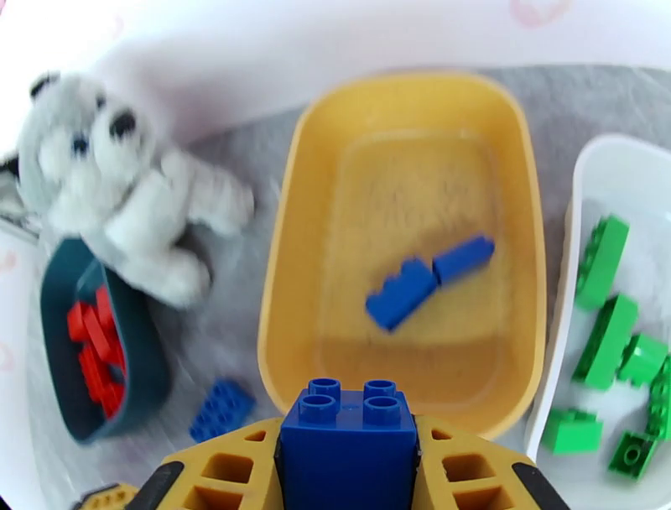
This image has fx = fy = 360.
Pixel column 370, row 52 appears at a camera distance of 281 millimetres.
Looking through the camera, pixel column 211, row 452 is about 67 millimetres away.
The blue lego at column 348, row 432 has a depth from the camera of 71 millimetres.
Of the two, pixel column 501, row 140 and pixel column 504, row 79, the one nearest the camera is pixel column 501, row 140.
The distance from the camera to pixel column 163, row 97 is 302 millimetres.
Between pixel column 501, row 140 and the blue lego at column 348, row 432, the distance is 238 millimetres.
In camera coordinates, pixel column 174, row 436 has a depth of 275 millimetres.
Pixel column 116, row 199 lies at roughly 195 millimetres from the camera.
